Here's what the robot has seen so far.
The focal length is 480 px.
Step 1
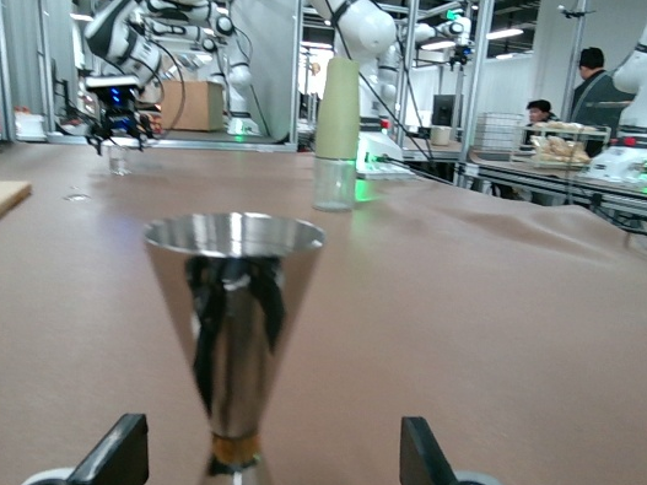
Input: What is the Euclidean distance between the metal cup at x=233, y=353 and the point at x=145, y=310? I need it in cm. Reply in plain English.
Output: The distance separating the metal cup at x=233, y=353 and the point at x=145, y=310 is roughly 25.8 cm.
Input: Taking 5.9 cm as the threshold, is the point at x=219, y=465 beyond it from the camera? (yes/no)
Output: Yes.
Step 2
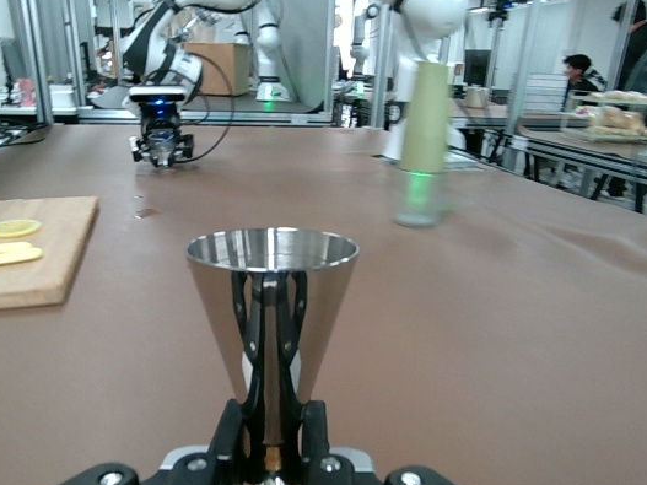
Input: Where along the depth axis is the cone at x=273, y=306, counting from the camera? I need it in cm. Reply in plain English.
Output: The image puts the cone at x=273, y=306 at a depth of 10.9 cm.
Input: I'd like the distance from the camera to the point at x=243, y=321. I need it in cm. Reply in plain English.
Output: The distance from the camera to the point at x=243, y=321 comes out to 11.2 cm.
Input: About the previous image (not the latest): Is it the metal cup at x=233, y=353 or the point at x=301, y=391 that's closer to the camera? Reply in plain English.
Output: For the metal cup at x=233, y=353 versus the point at x=301, y=391, closer to the camera is the metal cup at x=233, y=353.
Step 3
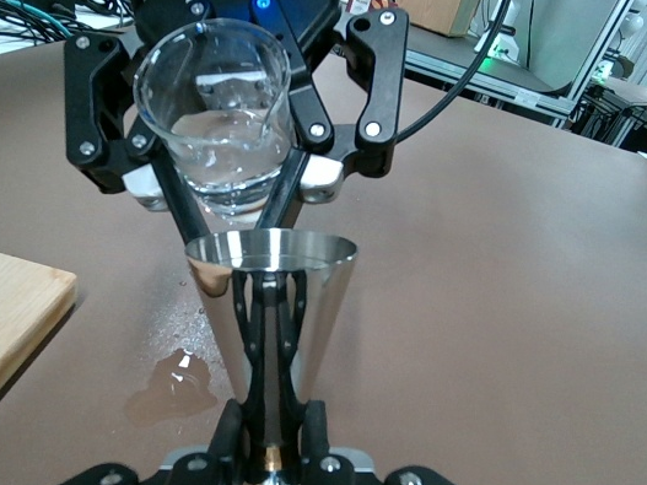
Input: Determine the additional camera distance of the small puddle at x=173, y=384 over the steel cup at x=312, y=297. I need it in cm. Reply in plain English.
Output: The small puddle at x=173, y=384 sits deeper in the scene than the steel cup at x=312, y=297, by 12.3 cm.
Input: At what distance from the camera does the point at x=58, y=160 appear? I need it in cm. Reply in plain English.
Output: From the look of it, the point at x=58, y=160 is 39.1 cm from the camera.
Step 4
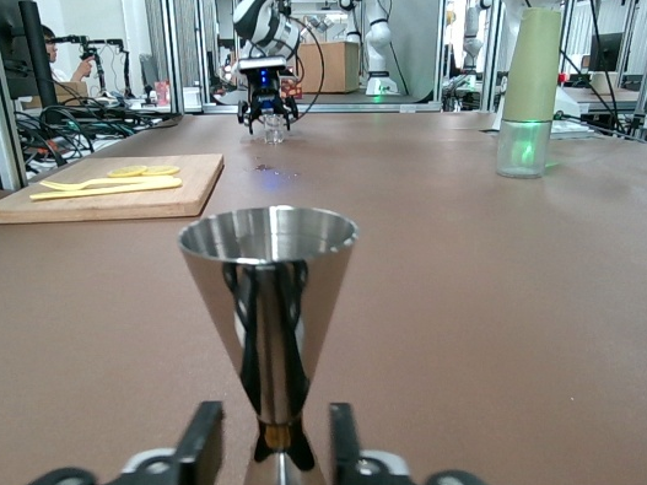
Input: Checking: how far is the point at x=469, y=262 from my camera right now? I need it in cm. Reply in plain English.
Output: The depth at the point at x=469, y=262 is 41.5 cm.
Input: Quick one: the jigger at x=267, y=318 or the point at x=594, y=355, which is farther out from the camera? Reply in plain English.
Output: Between the jigger at x=267, y=318 and the point at x=594, y=355, the one that lies farther from the camera is the point at x=594, y=355.
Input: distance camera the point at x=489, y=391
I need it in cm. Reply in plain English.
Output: The distance from the camera to the point at x=489, y=391 comes out to 24.7 cm.
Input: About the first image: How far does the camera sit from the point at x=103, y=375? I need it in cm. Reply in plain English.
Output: The point at x=103, y=375 sits 26.0 cm from the camera.
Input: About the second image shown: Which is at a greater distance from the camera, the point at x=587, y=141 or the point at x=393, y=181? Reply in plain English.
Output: Of the point at x=587, y=141 and the point at x=393, y=181, the one sitting further away is the point at x=587, y=141.
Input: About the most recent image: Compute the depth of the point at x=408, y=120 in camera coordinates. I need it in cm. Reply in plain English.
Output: Relative to the camera, the point at x=408, y=120 sits at a depth of 155.9 cm.
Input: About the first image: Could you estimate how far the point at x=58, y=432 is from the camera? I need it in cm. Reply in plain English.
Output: The point at x=58, y=432 appears at a camera distance of 21.0 cm.
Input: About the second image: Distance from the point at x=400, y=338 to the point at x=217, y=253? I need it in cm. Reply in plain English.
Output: The 3D distance between the point at x=217, y=253 and the point at x=400, y=338 comes to 31.1 cm.
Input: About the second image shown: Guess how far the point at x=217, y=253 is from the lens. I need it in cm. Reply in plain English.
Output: The distance between the lens and the point at x=217, y=253 is 13.9 cm.
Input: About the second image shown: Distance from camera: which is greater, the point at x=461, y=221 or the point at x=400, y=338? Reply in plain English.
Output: For the point at x=461, y=221 versus the point at x=400, y=338, the deeper object is the point at x=461, y=221.
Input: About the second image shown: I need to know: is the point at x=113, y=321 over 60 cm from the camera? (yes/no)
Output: No.
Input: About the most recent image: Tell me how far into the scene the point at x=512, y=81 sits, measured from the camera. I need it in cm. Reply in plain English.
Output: From the look of it, the point at x=512, y=81 is 71.7 cm from the camera.
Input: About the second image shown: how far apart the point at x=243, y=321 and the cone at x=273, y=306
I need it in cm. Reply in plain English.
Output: As the crow flies, the point at x=243, y=321 to the cone at x=273, y=306 is 0.9 cm.
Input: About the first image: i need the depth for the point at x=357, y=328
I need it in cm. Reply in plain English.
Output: The depth of the point at x=357, y=328 is 34.5 cm.
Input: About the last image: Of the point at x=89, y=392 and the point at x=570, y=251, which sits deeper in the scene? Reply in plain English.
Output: Checking the point at x=89, y=392 against the point at x=570, y=251, the farther from the camera turns out to be the point at x=570, y=251.
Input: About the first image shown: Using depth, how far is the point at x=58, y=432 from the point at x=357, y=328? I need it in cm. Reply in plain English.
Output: distance from the point at x=58, y=432 to the point at x=357, y=328 is roughly 20.0 cm
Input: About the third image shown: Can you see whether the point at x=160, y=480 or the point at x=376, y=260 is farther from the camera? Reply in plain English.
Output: Out of the point at x=160, y=480 and the point at x=376, y=260, the one further from the camera is the point at x=376, y=260.
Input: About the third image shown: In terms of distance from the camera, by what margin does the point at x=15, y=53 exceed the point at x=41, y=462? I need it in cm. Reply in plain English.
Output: The distance from the camera to the point at x=15, y=53 exceeds that to the point at x=41, y=462 by 38.8 cm.
